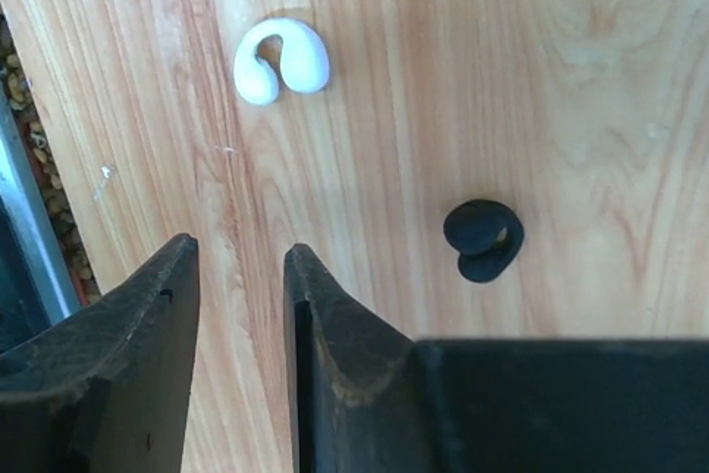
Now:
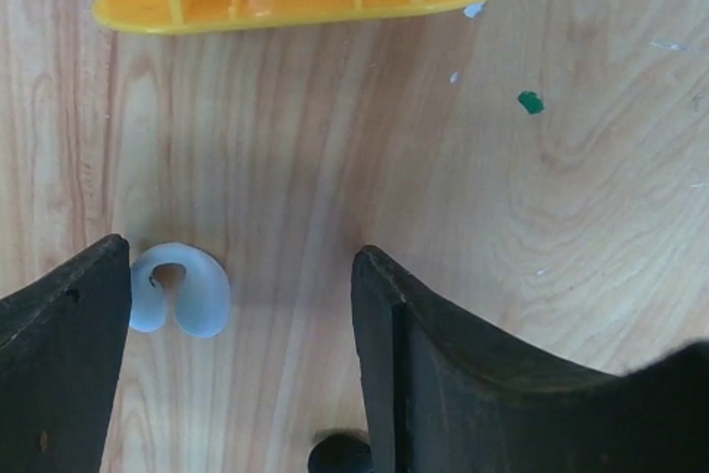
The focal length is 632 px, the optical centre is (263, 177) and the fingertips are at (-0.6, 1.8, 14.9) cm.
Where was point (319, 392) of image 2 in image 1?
[437, 153]
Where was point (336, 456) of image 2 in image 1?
[468, 213]
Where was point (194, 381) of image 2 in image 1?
[319, 165]
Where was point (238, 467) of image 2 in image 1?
[386, 271]
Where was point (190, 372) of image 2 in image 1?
[313, 154]
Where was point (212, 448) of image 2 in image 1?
[356, 254]
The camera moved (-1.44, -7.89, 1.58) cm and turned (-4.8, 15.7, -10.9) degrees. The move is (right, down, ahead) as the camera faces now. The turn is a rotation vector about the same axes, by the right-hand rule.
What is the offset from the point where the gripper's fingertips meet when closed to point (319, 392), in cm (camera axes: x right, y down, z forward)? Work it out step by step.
In image 1: (437, 153)
Lens distortion: small
Corrected for the turn = (437, 153) rotated by (4.8, -15.7, 10.9) degrees = (267, 118)
Disparity in y = 118 − 392 = -274 px
Pixels from centre = 118 − 177 = -59 px
Depth = (focal length × move down − pixels from centre × move ahead) ÷ disparity = (632 × (-7.89) − (-59) × 1.58) ÷ (-274) = (-4986.48 − (-93.22)) ÷ (-274) = -4893.26 ÷ (-274) = 17.9 cm
Right of the camera = (x − centre x) × depth ÷ focal length = (319 − 263) × 17.9 ÷ 632 = 1.6 cm
Down from the camera = (y − centre y) × depth ÷ focal length = (392 − 177) × 17.9 ÷ 632 = 6.1 cm
From the fingertips = (right, down, depth) − fingertips = (1.6, 6.1, 17.9) − (-0.6, 1.8, 14.9) = (2.2, 4.3, 3.0) cm
If I closed now, would that point be between the fingertips? no
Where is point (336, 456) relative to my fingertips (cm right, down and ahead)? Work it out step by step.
In image 1: (468, 213)
Lens distortion: small
Corrected for the turn = (468, 213) rotated by (4.8, -15.7, 10.9) degrees = (284, 180)
Disparity in y = 180 − 456 = -276 px
Pixels from centre = 180 − 177 = 3 px
Depth = (focal length × move down − pixels from centre × move ahead) ÷ disparity = (632 × (-7.89) − 3 × 1.58) ÷ (-276) = (-4986.48 − 4.74) ÷ (-276) = -4991.22 ÷ (-276) = 18.1 cm
Right of the camera = (x − centre x) × depth ÷ focal length = (336 − 263) × 18.1 ÷ 632 = 2.1 cm
Down from the camera = (y − centre y) × depth ÷ focal length = (456 − 177) × 18.1 ÷ 632 = 8.0 cm
From the fingertips = (right, down, depth) − fingertips = (2.1, 8.0, 18.1) − (-0.6, 1.8, 14.9) = (2.7, 6.2, 3.2) cm
If I closed now, would that point be between the fingertips? no
